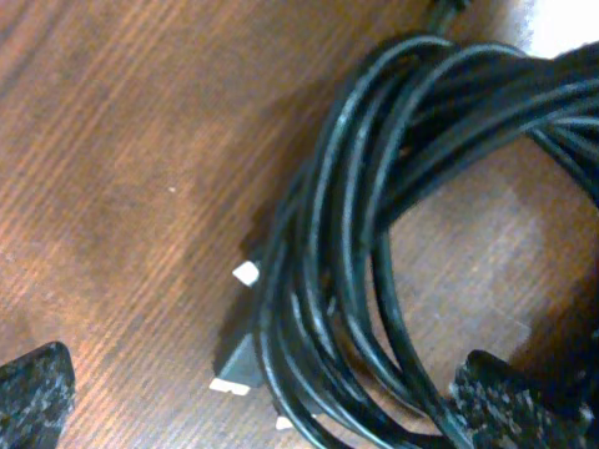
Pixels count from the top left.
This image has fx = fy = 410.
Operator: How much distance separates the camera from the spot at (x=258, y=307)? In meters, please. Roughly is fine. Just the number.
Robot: 0.11
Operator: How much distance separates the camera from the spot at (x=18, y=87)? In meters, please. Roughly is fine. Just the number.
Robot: 0.11
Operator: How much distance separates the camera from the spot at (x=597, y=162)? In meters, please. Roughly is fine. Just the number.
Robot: 0.11
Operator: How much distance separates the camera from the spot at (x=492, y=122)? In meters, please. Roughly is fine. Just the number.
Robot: 0.10
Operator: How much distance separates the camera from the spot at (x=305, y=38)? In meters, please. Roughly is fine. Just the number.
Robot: 0.12
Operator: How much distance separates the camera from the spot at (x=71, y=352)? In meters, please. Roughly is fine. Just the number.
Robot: 0.12
